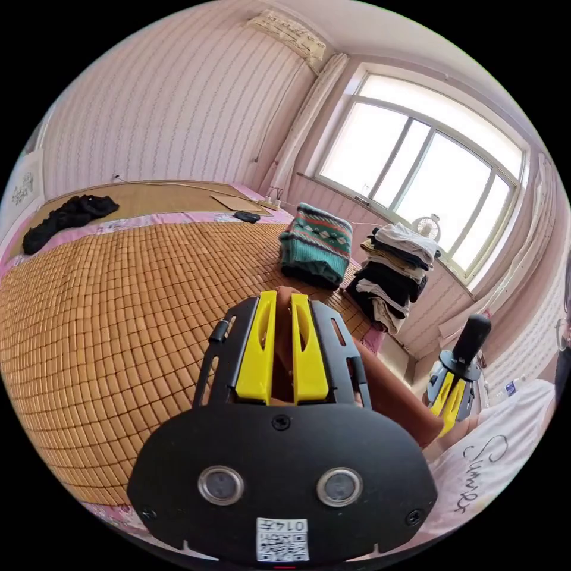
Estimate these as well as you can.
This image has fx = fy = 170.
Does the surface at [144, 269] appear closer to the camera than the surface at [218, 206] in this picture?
yes
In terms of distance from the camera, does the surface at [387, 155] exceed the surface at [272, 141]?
no
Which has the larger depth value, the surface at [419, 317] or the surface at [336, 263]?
the surface at [419, 317]
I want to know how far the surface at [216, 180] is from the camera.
5.2 ft
